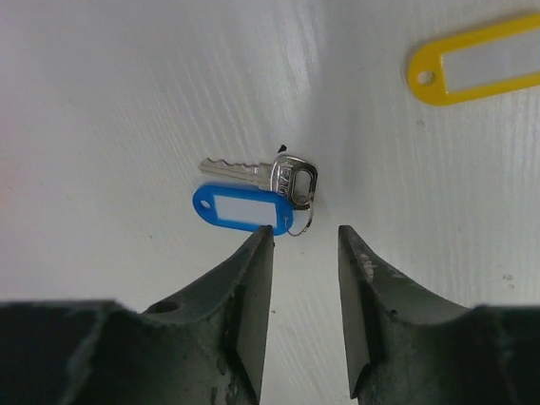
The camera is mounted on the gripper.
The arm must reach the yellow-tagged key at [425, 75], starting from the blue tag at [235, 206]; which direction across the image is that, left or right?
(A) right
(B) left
A
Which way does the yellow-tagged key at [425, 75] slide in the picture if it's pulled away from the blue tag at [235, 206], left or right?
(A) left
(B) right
B
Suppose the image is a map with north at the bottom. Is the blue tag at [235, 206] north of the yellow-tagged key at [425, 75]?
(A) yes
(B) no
A
